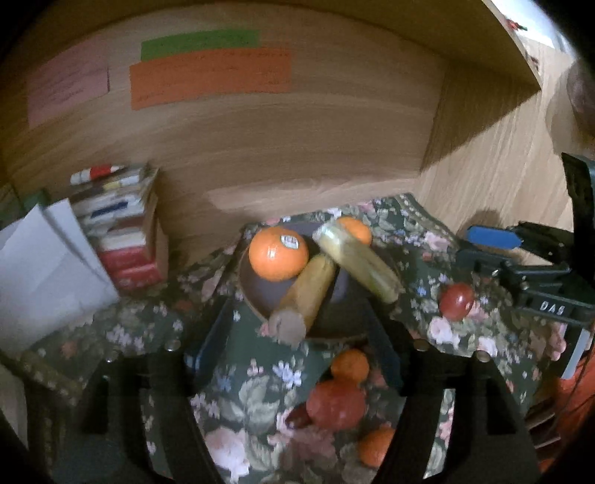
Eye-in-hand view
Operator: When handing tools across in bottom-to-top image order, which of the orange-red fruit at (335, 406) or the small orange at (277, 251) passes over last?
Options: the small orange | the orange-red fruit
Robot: the small orange
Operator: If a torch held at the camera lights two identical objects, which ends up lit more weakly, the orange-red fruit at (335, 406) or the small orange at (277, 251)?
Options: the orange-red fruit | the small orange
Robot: the small orange
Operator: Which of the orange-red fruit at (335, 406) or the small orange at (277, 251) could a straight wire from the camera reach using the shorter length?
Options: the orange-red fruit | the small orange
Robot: the orange-red fruit
